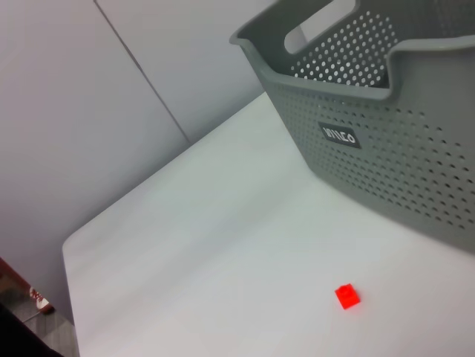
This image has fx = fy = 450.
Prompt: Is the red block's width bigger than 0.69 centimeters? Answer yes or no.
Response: yes

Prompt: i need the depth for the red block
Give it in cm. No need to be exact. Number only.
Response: 39

